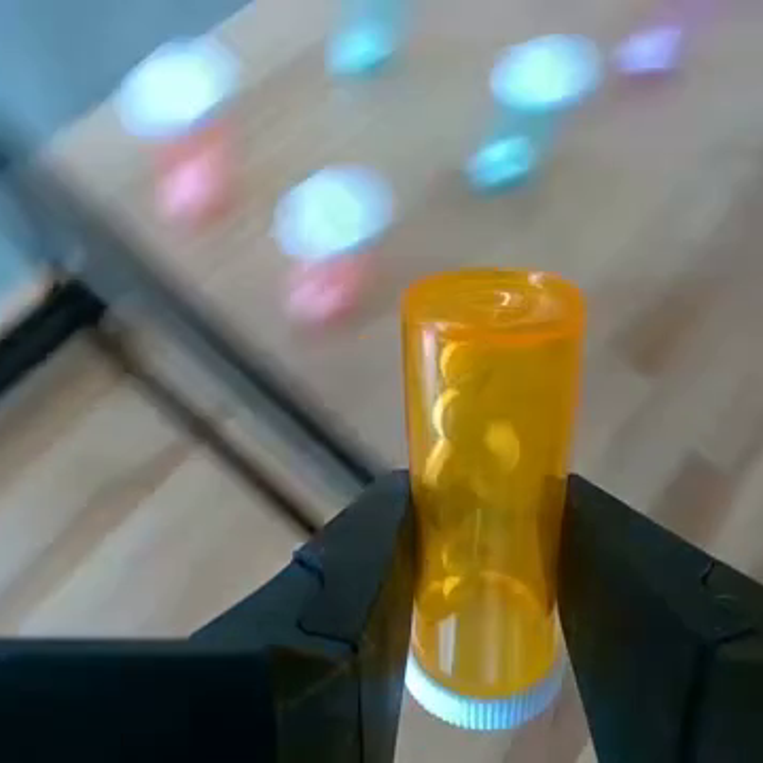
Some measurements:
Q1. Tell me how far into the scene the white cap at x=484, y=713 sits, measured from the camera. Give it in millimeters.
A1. I'd estimate 97 millimeters.

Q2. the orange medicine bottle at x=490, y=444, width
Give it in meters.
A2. 0.021 meters, roughly.

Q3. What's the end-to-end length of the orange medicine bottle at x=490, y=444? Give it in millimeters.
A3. Around 60 millimeters long.

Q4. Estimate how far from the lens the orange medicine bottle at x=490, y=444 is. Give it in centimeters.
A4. The depth is 8.6 centimeters.

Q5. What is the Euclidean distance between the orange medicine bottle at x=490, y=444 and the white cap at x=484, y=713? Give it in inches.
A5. Around 1.6 inches.

